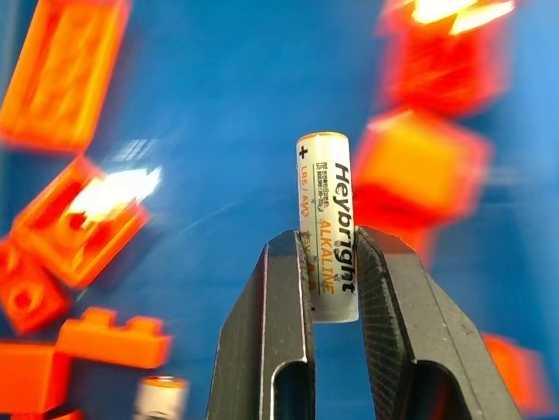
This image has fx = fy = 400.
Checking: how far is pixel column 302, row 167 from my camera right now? 10.4 centimeters.
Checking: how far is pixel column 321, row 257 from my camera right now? 9.6 centimeters.
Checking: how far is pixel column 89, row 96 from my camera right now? 14.4 centimeters.
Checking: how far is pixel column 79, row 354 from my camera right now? 12.0 centimeters.
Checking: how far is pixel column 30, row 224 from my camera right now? 12.9 centimeters.
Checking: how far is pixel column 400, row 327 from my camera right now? 6.4 centimeters.
